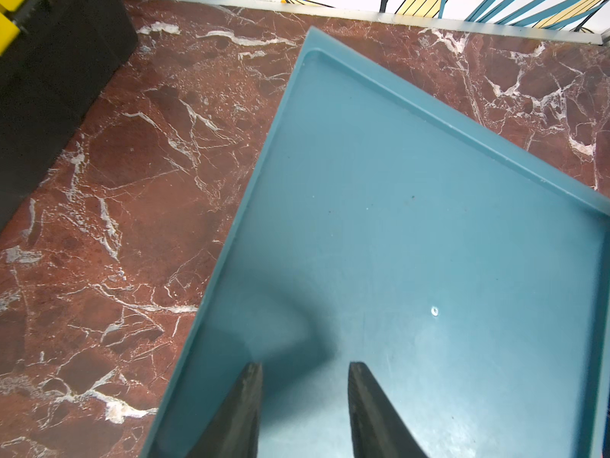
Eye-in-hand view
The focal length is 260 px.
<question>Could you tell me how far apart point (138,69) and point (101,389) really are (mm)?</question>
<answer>347mm</answer>
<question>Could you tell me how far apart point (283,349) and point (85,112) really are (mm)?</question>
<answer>353mm</answer>
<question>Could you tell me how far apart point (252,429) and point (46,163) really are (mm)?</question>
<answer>348mm</answer>
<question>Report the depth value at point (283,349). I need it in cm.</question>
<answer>10.4cm</answer>
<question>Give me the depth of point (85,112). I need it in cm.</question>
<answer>29.3cm</answer>
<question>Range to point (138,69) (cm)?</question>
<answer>31.4cm</answer>
